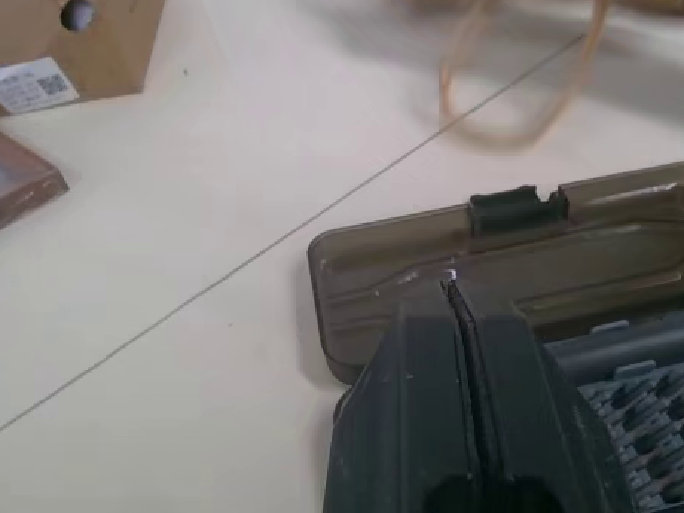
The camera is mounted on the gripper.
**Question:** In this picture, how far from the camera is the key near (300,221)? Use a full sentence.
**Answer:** I'd need a view that shows the key, and this one doesn't.

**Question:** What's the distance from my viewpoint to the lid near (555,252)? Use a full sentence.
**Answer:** The lid near (555,252) has a depth from the camera of 25.5 centimeters.

